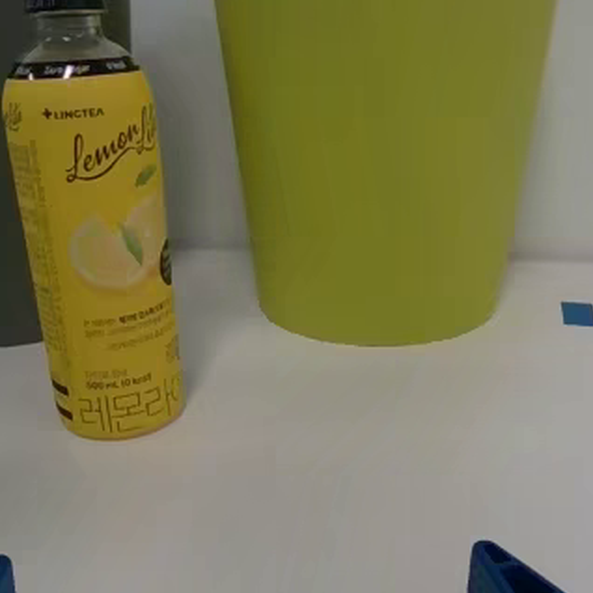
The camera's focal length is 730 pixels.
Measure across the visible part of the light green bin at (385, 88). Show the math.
True size ≈ 16.9 cm
Edge pixels: (235, 134), (538, 95)
Apparent size = sqrt((538 - 235)^2 + (134 - 95)^2) = 305 px
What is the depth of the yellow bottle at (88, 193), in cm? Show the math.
True size ≈ 6.0 cm
Edge pixels: (21, 206), (160, 181)
Apparent size = sqrt((160 - 21)^2 + (206 - 181)^2) = 141 px
Distance = focal length * true size / apparent size = 730 * 6.0 / 141 = 31.1 cm
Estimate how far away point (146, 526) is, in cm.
29.2
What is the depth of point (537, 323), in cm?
44.8
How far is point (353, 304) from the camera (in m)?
0.42
